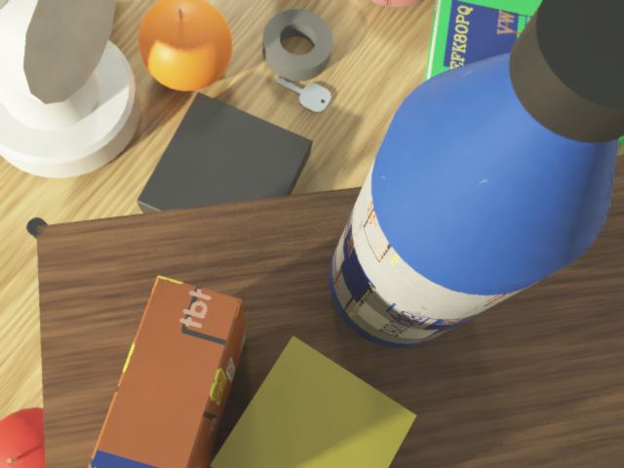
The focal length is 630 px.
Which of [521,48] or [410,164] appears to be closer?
[521,48]

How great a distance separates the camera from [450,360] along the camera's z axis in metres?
0.290

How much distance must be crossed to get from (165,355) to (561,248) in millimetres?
119

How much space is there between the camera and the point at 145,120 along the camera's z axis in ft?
1.748

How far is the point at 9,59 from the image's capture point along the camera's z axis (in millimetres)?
358

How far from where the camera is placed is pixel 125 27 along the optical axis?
558 mm

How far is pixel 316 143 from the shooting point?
54.0 cm

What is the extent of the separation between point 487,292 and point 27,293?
0.405 meters

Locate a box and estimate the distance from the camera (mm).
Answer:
(223, 160), 498 mm

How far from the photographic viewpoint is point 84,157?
1.595 feet

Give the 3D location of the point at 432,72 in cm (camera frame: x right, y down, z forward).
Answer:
(10.3, -13.8, 54.1)

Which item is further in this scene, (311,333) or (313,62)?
(313,62)

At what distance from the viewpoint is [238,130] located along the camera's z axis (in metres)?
0.507

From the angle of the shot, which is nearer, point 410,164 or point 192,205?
point 410,164

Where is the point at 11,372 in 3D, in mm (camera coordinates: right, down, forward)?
(-221, 102, 463)

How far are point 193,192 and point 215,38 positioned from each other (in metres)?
0.122

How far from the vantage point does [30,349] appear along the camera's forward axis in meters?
0.469

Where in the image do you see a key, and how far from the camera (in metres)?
[309, 96], 0.549 metres

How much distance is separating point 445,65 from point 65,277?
38.0 centimetres
